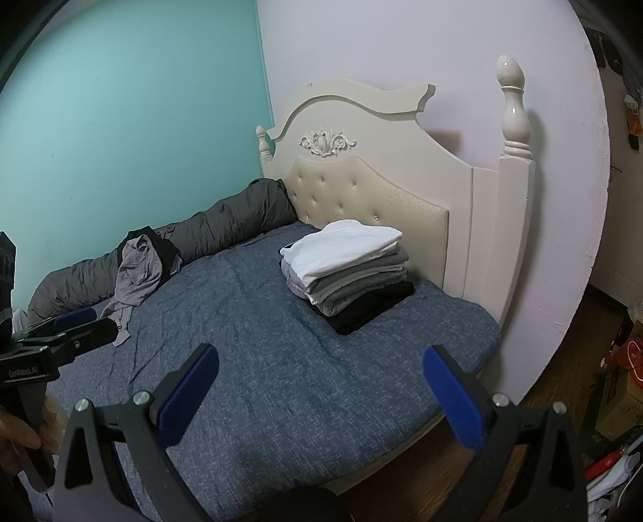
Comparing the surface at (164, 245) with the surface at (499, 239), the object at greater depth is the surface at (164, 245).
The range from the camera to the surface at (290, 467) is 0.31 metres.
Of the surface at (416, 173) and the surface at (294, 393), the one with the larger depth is the surface at (416, 173).
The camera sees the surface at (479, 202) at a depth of 0.45 metres.
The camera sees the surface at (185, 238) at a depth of 1.09 metres.
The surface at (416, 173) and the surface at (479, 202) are 0.19 metres apart.
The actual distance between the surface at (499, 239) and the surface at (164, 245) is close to 1.30 metres.
